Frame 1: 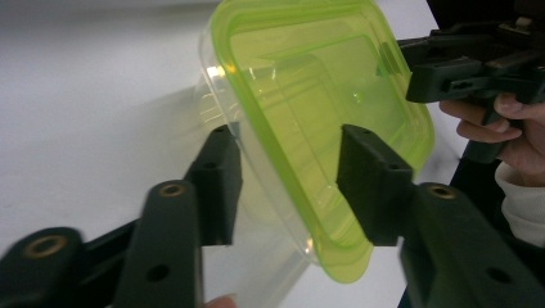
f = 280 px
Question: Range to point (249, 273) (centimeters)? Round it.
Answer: 13

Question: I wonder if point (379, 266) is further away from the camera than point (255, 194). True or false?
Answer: True.

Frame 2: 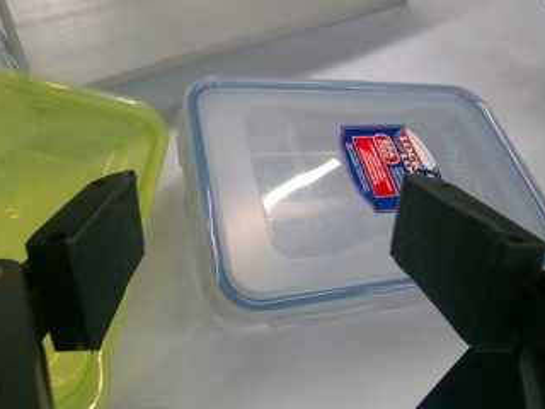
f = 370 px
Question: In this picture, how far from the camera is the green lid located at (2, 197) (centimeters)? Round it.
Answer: 19

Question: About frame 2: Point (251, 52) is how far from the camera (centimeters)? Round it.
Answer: 31

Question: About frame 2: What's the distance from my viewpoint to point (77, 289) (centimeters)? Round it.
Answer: 7

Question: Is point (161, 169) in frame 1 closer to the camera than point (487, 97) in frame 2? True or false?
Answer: True.

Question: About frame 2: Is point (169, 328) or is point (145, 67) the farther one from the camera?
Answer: point (145, 67)

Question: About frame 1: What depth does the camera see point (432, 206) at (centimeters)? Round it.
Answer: 6

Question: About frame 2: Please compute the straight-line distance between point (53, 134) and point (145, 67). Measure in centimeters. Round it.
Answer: 8

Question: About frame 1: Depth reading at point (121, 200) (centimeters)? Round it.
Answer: 10

